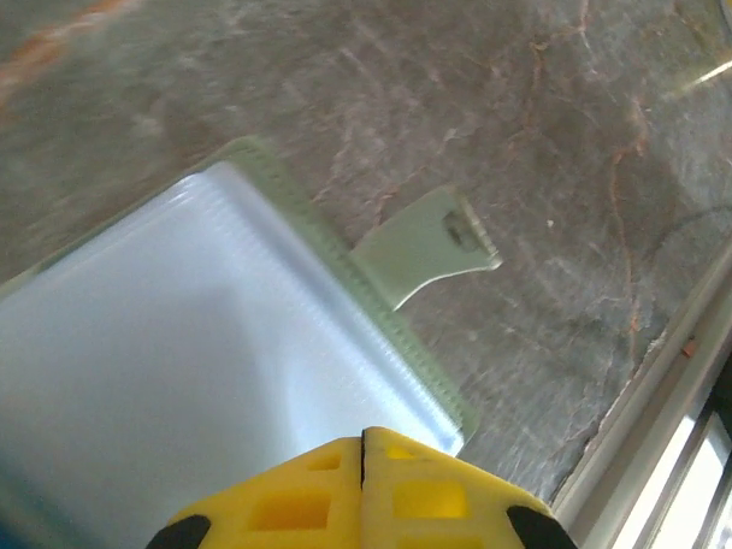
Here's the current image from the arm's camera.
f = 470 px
Quick sanity check: the spot at [265, 62] more than 200 mm out from the camera? Yes or no? Answer: no
If you stretched a string from the spot at [337, 182] straight to the spot at [179, 299], how long would it be? Roughly is fine. Answer: 58 mm
how much farther is the spot at [508, 444] compared to the spot at [37, 307]
Roughly is fine. Answer: 64 mm
For this image, determine the depth of the card holder seen at [202, 340]. Roughly is fine. Answer: 101 mm
How far is it from the card holder seen at [202, 340] over to the spot at [299, 294]? Roughly is fine. Answer: 25 mm
Find the depth of the spot at [337, 182]. Roughly is fine. Answer: 137 mm
Which is closer to where the photo was taken from, the spot at [299, 294] or the spot at [585, 302]? Answer: the spot at [299, 294]
Work out how far the spot at [179, 299] is from the camera's viewpoint. Roughly is fine. Answer: 100 mm
